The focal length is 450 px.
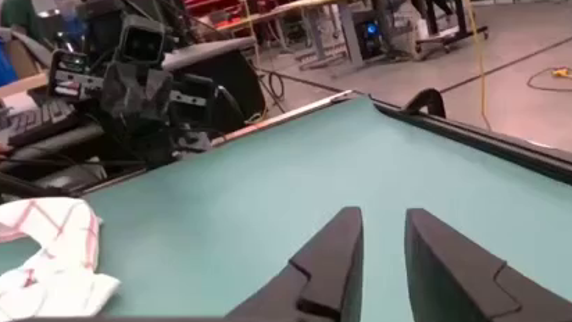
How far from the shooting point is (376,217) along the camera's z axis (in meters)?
0.423

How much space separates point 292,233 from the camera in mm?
441

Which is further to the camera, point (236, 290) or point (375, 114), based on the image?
point (375, 114)

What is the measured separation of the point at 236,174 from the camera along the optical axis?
2.030ft

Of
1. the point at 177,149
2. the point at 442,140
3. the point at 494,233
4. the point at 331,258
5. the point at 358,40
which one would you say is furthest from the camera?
the point at 358,40

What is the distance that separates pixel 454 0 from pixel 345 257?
4.536 metres

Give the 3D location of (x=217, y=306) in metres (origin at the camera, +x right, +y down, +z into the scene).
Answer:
(-0.054, 0.117, 0.377)

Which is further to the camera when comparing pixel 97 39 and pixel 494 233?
pixel 97 39

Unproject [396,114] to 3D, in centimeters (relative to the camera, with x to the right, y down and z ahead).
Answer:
(16.0, -6.7, 63.6)

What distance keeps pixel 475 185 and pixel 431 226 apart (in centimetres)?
36.7

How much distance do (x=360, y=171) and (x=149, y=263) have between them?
0.802 ft

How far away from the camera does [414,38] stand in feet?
13.321

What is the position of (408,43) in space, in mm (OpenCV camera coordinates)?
(1155, -1099, 4096)

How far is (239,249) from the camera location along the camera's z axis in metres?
0.444

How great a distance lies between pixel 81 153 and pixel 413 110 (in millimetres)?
560

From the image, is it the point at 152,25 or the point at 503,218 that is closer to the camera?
the point at 503,218

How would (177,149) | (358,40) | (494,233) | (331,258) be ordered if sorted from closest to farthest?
(331,258) → (494,233) → (177,149) → (358,40)

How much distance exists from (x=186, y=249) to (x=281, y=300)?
42.8cm

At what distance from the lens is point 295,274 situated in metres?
0.072

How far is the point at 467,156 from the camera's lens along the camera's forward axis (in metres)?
0.477

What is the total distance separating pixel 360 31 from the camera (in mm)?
4124

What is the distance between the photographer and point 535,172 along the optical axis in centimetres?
41.2

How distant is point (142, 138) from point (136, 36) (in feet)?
0.668
